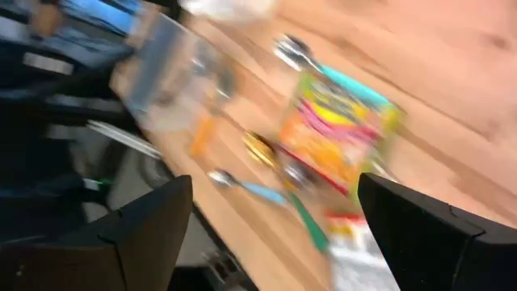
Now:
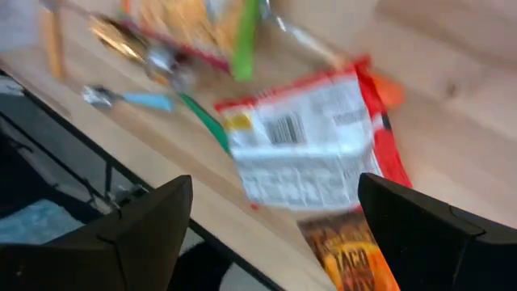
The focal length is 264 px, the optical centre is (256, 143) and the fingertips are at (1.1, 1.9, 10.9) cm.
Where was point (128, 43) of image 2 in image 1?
[269, 155]
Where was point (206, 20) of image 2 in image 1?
[343, 166]
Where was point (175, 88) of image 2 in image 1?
[294, 191]
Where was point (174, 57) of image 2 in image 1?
[304, 175]
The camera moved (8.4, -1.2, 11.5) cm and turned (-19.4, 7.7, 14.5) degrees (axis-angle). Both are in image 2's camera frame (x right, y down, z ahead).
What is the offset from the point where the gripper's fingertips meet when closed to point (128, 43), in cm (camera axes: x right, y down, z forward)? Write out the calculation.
Same point in image 1: (269, 155)
Lens distortion: small
With the camera's turn undone = (269, 155) rotated by (19.4, -7.7, -14.5) degrees = (224, 65)
Disparity in x = 224 - 128 = 96 px
Pixels from centre = 224 - 256 = -32 px
Depth = (focal length * move right - pixels from centre * move ahead) / disparity = (264 * 8.4 - (-32) * 11.5) / 96 = (2217.6 - (-368)) / 96 = 2585.6 / 96 = 26.9 cm
Right of the camera = (x - centre x) * depth / focal length = (128 - 256) * 26.9 / 264 = -13.0 cm
Down from the camera = (y - centre y) * depth / focal length = (43 - 143) * 26.9 / 264 = -10.2 cm
Offset = (right, down, depth) - fingertips = (-13.0, -10.2, 26.9) - (1.1, 1.9, 10.9) = (-14.1, -12.1, 16.0) cm
Would closing now pinch that exact spot? no
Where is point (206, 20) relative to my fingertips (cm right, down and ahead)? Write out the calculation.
Same point in image 1: (343, 166)
Lens distortion: small
With the camera's turn undone = (343, 166) rotated by (19.4, -7.7, -14.5) degrees = (299, 58)
Disparity in x = 299 - 206 = 93 px
Pixels from centre = 299 - 256 = 43 px
Depth = (focal length * move right - pixels from centre * move ahead) / disparity = (264 * 8.4 - 43 * 11.5) / 93 = (2217.6 - 494.5) / 93 = 1723.1 / 93 = 18.5 cm
Right of the camera = (x - centre x) * depth / focal length = (206 - 256) * 18.5 / 264 = -3.5 cm
Down from the camera = (y - centre y) * depth / focal length = (20 - 143) * 18.5 / 264 = -8.6 cm
Offset = (right, down, depth) - fingertips = (-3.5, -8.6, 18.5) - (1.1, 1.9, 10.9) = (-4.6, -10.5, 7.6) cm
Would closing now pinch that exact spot? no
